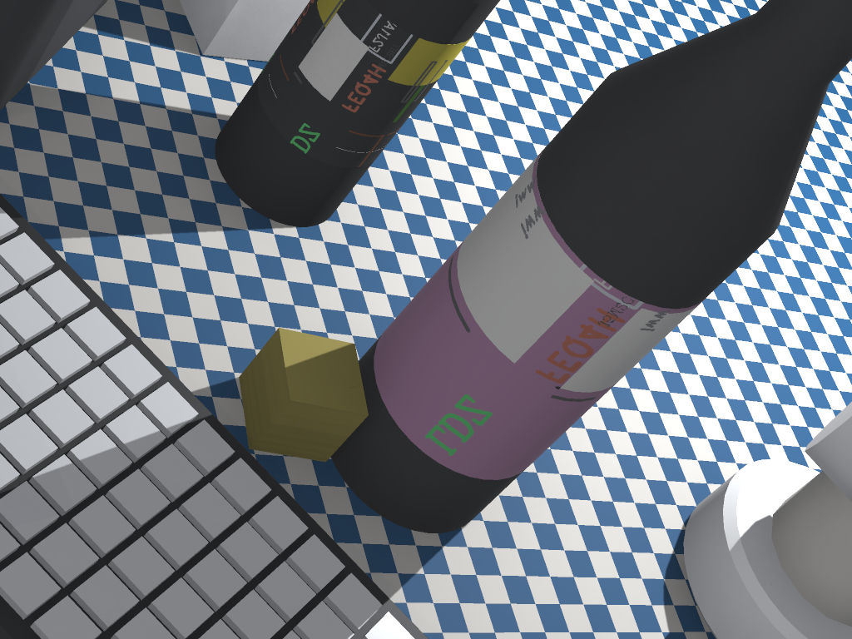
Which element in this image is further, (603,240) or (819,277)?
(819,277)

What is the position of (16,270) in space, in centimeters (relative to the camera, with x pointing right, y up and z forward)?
(-14.6, 1.7, 62.5)

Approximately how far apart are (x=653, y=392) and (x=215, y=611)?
29.2 centimetres

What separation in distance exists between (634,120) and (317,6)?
0.18m

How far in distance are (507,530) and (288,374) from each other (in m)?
0.12

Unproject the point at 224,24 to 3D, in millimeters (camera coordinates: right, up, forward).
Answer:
(-88, 129, 769)

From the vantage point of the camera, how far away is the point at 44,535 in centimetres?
56.8

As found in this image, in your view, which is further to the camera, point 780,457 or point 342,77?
point 780,457

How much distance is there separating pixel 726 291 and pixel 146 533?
40.2 centimetres

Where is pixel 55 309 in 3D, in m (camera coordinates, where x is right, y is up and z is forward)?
(-0.132, 0.003, 0.624)

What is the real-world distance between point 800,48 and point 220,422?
24.7 centimetres

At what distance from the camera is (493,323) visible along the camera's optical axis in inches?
23.88

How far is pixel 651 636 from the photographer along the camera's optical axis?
28.07 inches

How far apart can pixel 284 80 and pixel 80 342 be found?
5.82 inches

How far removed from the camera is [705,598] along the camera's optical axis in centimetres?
73.0

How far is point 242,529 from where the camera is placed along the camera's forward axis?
61.0 cm

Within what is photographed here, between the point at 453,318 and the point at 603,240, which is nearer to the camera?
the point at 603,240

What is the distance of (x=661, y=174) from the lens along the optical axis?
0.55 metres

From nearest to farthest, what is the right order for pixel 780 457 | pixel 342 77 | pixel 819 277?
pixel 342 77, pixel 780 457, pixel 819 277

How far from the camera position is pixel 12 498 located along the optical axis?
0.57 meters

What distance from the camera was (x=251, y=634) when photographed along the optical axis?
0.58 metres

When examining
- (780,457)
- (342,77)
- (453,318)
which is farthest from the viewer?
(780,457)

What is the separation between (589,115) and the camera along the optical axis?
0.57m
